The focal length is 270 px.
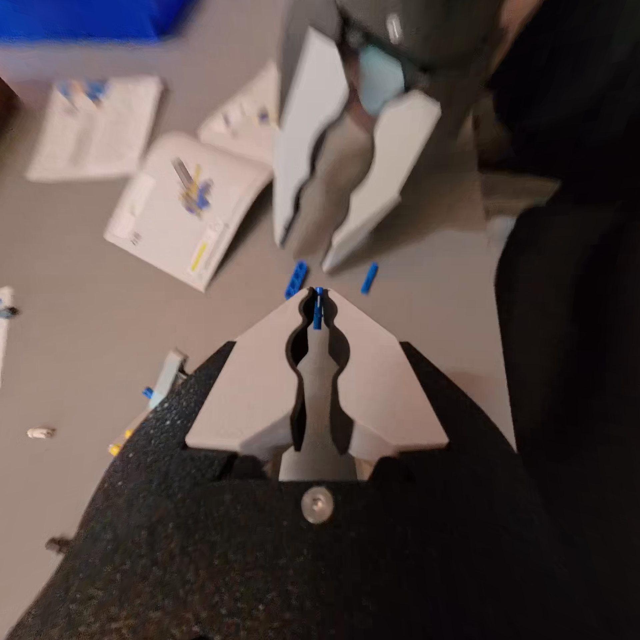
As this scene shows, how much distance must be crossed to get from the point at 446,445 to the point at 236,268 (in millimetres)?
180

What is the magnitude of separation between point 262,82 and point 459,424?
36.3 cm

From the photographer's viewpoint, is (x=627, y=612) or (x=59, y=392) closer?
(x=627, y=612)

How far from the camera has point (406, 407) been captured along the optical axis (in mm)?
73

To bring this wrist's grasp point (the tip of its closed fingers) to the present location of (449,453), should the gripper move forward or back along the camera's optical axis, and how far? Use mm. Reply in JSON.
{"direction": "back", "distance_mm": 90}

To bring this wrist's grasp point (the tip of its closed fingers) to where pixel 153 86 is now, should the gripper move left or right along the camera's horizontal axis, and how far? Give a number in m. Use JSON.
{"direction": "left", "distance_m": 0.171}

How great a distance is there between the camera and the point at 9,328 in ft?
0.625

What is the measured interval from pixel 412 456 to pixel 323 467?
10.3cm

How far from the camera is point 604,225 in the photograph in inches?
7.74

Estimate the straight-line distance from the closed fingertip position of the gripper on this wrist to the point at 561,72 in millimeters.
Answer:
224

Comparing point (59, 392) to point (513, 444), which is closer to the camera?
point (513, 444)

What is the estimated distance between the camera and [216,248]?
0.198m

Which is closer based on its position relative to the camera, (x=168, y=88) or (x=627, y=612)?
(x=627, y=612)

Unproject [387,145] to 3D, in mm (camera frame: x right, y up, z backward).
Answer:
(35, 91, -139)

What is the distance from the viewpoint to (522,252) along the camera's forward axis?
22.1 centimetres

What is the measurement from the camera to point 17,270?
8.23 inches

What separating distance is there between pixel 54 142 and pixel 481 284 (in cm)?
40.1

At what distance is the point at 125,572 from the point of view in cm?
4.2

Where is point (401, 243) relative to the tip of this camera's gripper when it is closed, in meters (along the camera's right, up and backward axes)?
(0.062, 0.044, -0.051)

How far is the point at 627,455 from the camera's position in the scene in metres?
0.126

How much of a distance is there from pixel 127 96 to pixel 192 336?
27.5 cm

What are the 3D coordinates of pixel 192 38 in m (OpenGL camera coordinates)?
(-0.154, 0.340, -0.324)

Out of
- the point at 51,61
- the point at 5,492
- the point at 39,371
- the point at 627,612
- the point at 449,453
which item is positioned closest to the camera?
the point at 449,453

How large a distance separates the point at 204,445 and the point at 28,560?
0.172m

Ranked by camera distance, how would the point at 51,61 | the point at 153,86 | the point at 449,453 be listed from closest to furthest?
the point at 449,453 → the point at 153,86 → the point at 51,61

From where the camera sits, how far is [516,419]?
6.33 inches

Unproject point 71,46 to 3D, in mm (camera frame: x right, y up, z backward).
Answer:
(-305, 335, -329)
